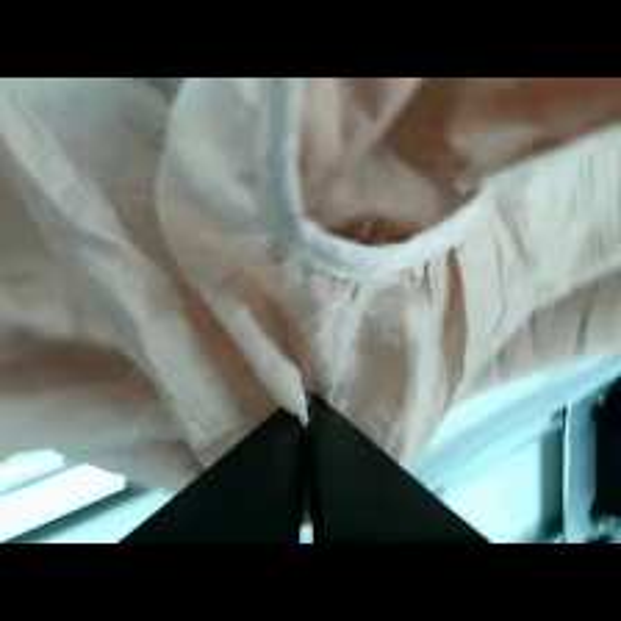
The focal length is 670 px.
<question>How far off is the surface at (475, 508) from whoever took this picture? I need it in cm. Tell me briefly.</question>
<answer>The range from the camera to the surface at (475, 508) is 46 cm.</answer>
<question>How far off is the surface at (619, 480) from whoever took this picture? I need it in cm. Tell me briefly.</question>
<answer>The range from the camera to the surface at (619, 480) is 55 cm.</answer>
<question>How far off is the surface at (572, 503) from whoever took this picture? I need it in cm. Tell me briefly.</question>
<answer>The range from the camera to the surface at (572, 503) is 55 cm.</answer>
